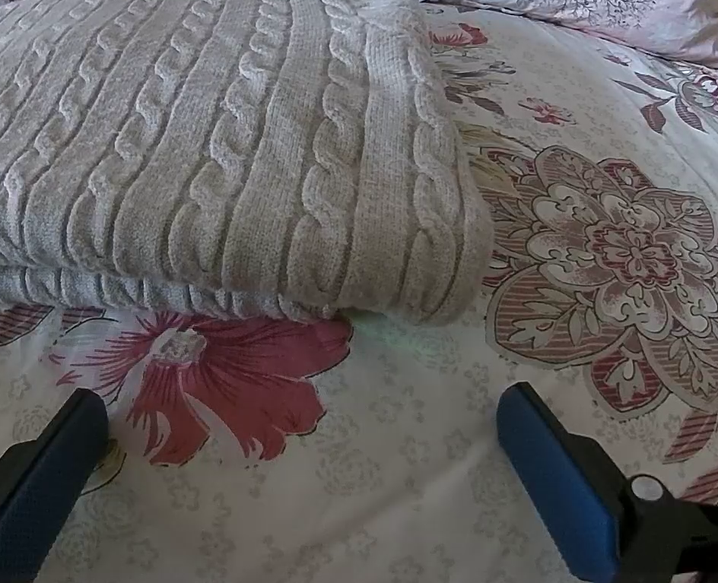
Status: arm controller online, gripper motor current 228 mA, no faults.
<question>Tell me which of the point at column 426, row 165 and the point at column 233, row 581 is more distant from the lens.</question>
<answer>point at column 426, row 165</answer>
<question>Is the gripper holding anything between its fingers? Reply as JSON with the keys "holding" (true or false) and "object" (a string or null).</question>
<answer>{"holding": false, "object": null}</answer>
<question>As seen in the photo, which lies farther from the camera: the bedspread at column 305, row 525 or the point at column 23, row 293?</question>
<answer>point at column 23, row 293</answer>
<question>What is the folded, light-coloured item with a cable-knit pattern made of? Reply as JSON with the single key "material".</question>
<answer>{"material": "knitted fabric"}</answer>
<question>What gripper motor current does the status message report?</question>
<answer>228 mA</answer>
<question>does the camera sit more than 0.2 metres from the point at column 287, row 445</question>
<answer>No.</answer>
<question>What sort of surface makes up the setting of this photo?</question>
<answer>A bed with floral bedding</answer>
